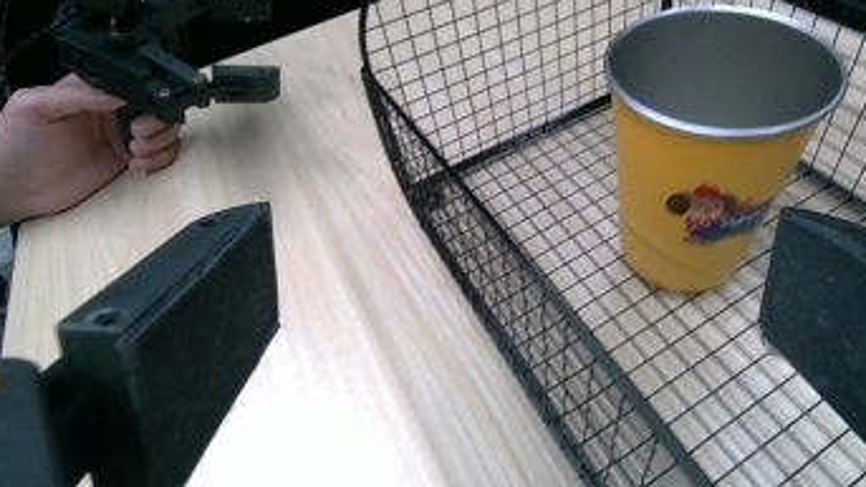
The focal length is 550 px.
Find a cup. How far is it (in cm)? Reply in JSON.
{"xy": [718, 152], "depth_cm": 18.9}
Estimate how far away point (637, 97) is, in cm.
25.8
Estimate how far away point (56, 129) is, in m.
0.35
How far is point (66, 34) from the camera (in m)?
0.32
